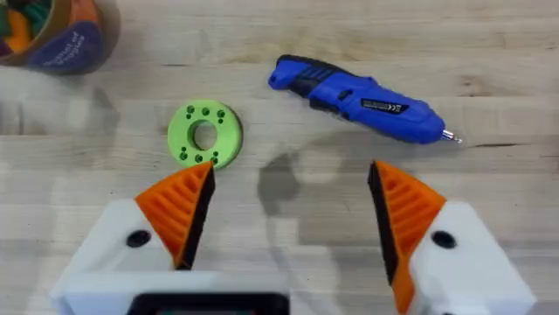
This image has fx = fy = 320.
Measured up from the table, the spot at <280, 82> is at 0.031 m.
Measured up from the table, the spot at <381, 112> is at 0.045 m.
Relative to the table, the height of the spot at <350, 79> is 0.038 m.
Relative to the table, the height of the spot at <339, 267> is 0.000 m.
